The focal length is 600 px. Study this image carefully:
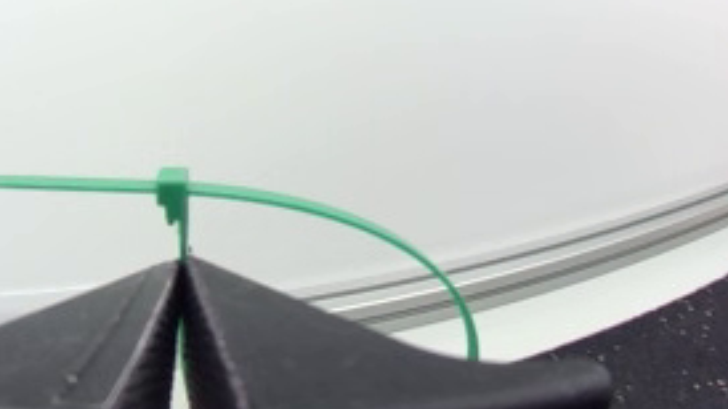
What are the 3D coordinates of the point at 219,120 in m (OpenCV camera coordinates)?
(-0.108, -0.063, 0.438)

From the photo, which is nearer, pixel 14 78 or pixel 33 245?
pixel 14 78

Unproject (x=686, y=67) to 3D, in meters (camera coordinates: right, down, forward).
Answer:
(0.379, -0.132, 0.607)

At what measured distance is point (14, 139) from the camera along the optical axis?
386mm

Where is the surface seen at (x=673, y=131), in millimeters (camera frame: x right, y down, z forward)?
(372, -67, 642)

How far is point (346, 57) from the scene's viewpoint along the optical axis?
0.451m

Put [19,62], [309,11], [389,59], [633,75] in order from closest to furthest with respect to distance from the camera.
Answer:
[19,62], [309,11], [389,59], [633,75]

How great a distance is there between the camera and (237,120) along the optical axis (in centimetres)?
44.3

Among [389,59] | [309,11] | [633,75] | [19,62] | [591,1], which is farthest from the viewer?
[633,75]

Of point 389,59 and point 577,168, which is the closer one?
point 389,59

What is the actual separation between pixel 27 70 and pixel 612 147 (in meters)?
0.561

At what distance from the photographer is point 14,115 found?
378 mm

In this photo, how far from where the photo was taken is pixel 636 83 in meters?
0.583

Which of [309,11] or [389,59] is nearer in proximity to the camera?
[309,11]

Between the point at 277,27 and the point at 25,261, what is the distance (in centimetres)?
28.0

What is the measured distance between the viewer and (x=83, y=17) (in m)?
0.364

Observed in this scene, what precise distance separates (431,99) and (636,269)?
13.04 inches

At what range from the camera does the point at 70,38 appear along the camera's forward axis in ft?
1.207

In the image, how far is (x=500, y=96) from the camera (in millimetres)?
522

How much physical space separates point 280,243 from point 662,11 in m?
0.452

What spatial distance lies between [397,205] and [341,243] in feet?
0.192

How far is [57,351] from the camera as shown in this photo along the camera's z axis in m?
0.054

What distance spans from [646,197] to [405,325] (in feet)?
1.139
